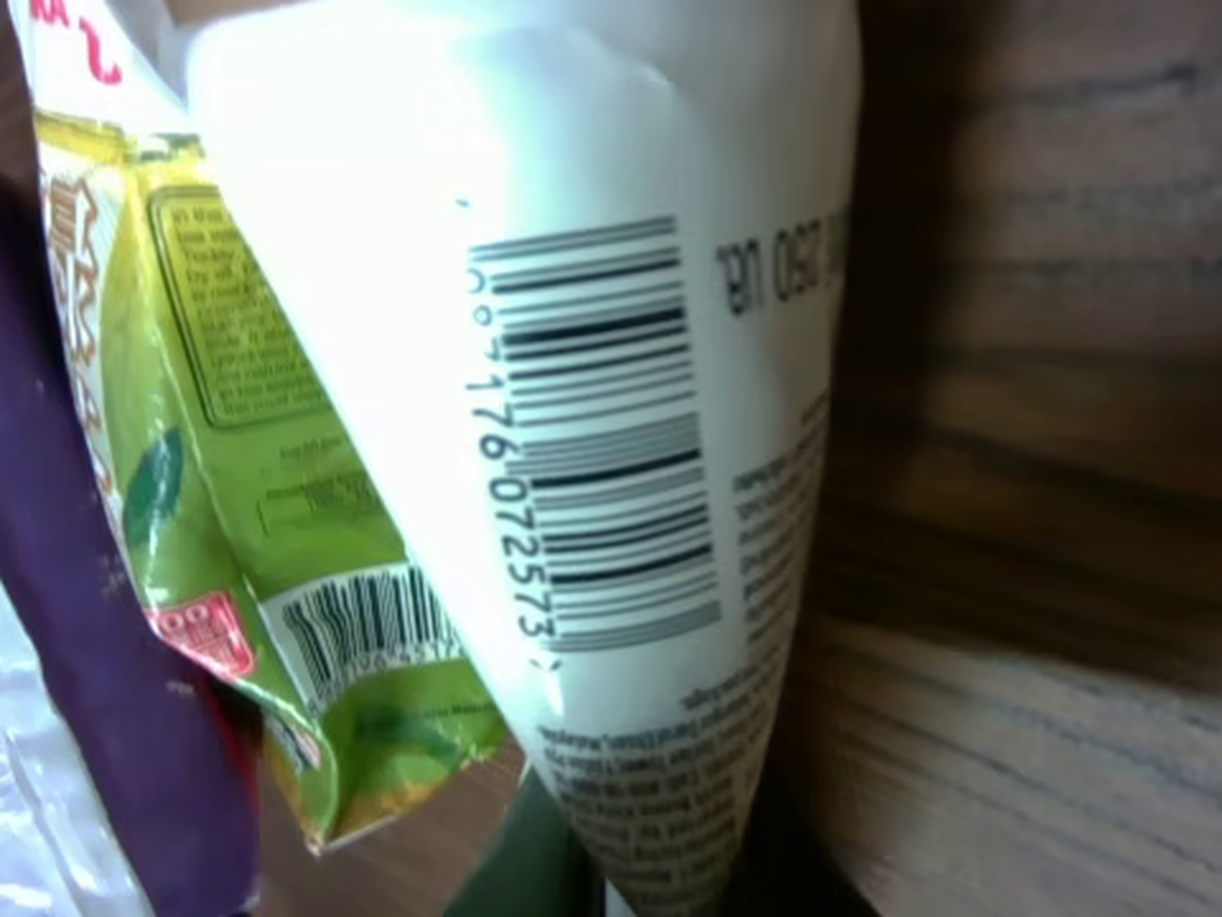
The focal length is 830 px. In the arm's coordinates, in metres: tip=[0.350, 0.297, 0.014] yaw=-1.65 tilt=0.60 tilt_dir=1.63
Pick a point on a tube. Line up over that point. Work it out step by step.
Tube: pixel (617, 304)
Where the gripper would land: (765, 633)
Gap right in the image ≈ 0.006 m (as if seen from straight overhead; perspective puts the point's pixel left of the landing spot)
Gap up in the image ≈ 0.060 m
Image right, in the arm's axes = (cos(yaw), sin(yaw)) = (cos(-1.65), sin(-1.65)) = (-0.079, -0.997)
Image up, in the arm's axes = (-sin(yaw), cos(yaw)) = (0.997, -0.079)
Move = gap right × image right + gap up × image up = 0.006 × (-0.079, -0.997) + 0.060 × (0.997, -0.079) = (0.059, -0.011) m
New position = tip + move = (0.350, 0.297) + (0.059, -0.011) = (0.409, 0.286) m
Length of the move = √(0.059² + (-0.011)²) = 0.060 m
Lined up to begin with (within 0.02 m)? 0.060 ≥ 0.02, so no
